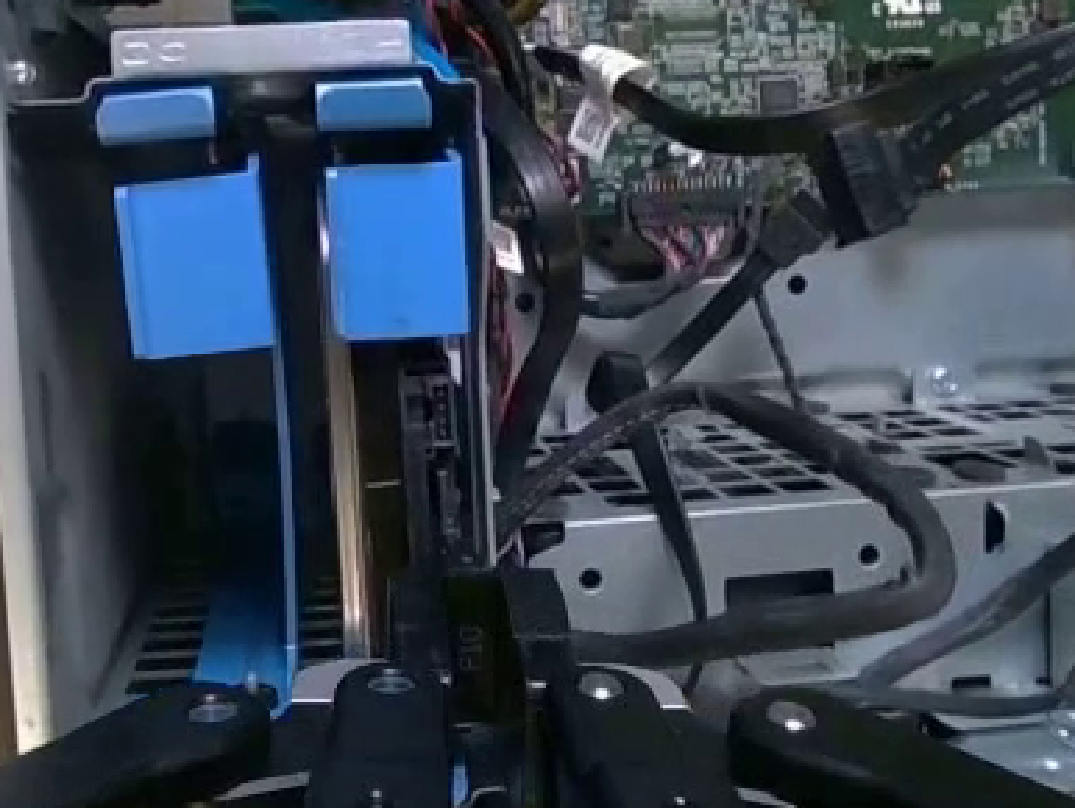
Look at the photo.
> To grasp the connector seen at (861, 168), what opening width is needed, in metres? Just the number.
0.010
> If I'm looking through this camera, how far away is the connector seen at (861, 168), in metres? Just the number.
0.135
